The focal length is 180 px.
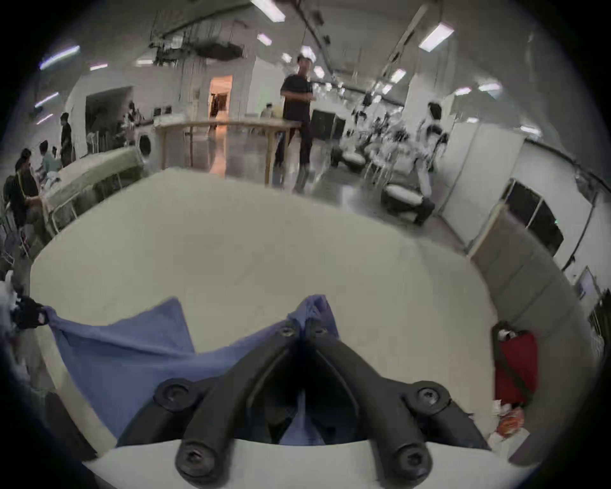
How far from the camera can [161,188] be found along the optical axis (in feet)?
2.376

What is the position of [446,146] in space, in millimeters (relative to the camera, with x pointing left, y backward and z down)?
(-2746, -2454, -1912)

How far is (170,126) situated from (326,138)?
6.554 m

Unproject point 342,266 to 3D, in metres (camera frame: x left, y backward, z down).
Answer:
(-0.109, -0.530, 0.066)

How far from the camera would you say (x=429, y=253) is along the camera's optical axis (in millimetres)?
699

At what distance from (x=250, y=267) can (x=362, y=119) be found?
3.414m

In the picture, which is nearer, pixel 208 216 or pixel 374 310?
pixel 374 310

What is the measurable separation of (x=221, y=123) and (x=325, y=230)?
5.233 ft

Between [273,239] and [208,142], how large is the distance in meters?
5.436

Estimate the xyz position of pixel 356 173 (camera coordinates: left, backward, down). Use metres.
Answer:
(-1.017, -3.322, -1.416)

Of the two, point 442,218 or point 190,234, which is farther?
point 442,218

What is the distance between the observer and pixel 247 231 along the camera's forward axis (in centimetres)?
57.8

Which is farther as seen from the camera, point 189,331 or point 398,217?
point 398,217

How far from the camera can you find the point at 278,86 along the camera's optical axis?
525.5cm

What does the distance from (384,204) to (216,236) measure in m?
2.154

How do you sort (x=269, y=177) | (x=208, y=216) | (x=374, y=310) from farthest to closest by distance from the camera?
(x=269, y=177)
(x=208, y=216)
(x=374, y=310)

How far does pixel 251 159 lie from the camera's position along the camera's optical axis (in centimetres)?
317.0

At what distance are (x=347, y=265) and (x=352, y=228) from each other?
23.7cm

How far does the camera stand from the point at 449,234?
2129 millimetres

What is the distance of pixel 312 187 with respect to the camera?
92.18 inches

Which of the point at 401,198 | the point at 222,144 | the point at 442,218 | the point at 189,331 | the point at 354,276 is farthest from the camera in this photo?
the point at 222,144

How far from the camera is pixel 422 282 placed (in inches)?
21.06

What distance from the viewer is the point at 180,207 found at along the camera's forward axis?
615 millimetres
